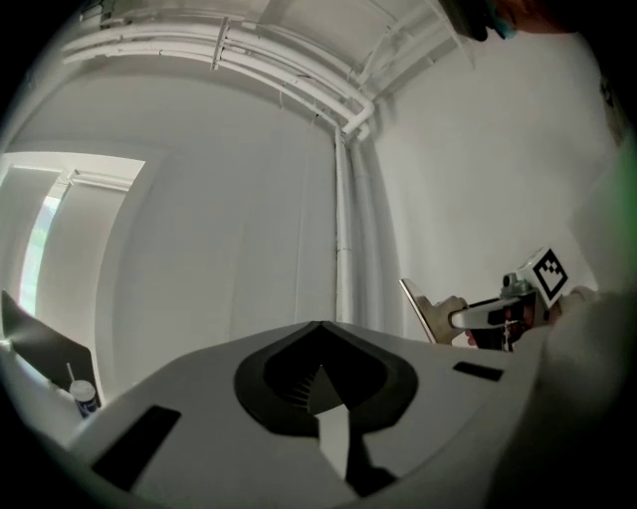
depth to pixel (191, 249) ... 52 cm
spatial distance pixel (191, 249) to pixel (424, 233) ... 153 cm
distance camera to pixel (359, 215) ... 126 cm
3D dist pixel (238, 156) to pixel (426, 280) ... 155 cm
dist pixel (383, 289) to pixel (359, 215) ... 68 cm
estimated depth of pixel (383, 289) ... 123 cm
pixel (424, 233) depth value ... 110 cm
